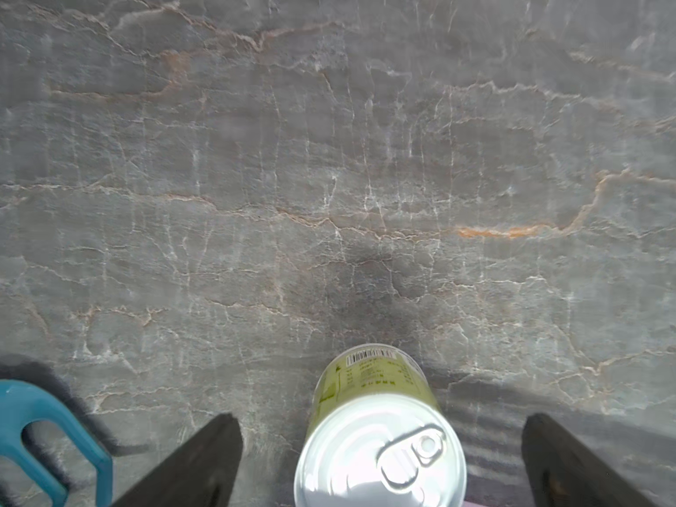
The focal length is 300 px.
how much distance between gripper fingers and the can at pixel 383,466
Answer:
4.8 centimetres
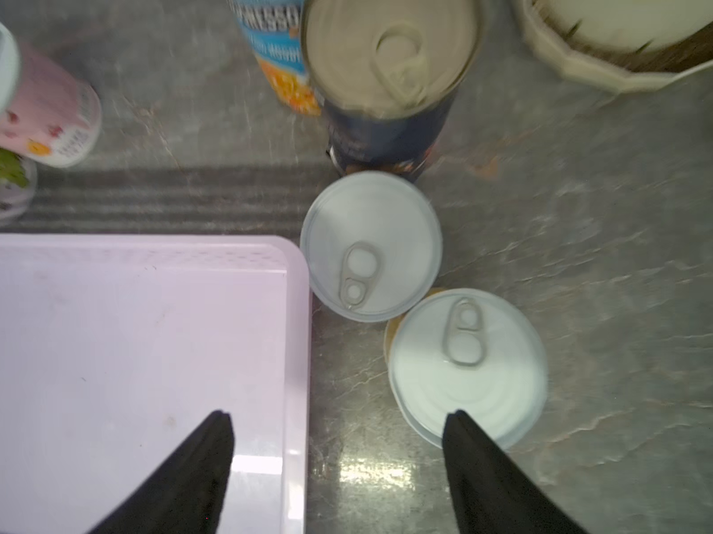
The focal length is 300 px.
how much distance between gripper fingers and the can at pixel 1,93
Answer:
28.1 centimetres
